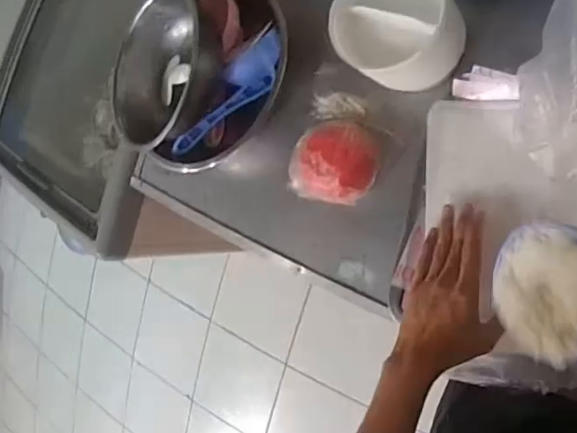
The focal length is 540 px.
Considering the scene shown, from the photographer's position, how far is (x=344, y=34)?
1.806 ft

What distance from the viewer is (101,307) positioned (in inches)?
78.02

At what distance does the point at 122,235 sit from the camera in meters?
0.854

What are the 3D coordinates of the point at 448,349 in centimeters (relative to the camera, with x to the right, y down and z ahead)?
(15.0, 12.9, 49.5)

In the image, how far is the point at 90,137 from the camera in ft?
3.122

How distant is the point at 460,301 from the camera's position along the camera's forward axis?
499mm

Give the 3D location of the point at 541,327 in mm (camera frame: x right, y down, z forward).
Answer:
(168, 77, 332)

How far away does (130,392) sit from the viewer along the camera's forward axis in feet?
6.311

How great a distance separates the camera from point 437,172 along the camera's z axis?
23.04 inches

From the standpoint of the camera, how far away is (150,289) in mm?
1853

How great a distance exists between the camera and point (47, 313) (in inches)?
84.71

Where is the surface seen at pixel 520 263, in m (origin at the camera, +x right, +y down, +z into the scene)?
(0.154, 0.032, 0.337)
